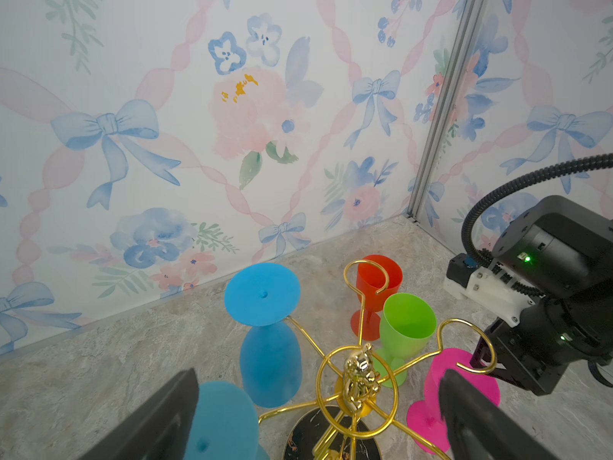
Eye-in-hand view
By my estimate, the point at (105, 85) is 16 inches from the camera.
A straight line from the point at (36, 88) to the point at (364, 91) would be 23 inches long.
The straight-line distance between the point at (479, 60) and the point at (287, 102) is 20 inches.
Taking the point at (185, 406) as the reference, the point at (287, 102) is farther away by 18 inches.
The 3D distance between the point at (185, 406) and the point at (196, 227) comes to 22 inches.
The distance between the lens and the point at (196, 227) is 24 inches.
The point at (479, 60) lies at roughly 25 inches from the camera.
The point at (36, 88) sits 15 inches from the camera.
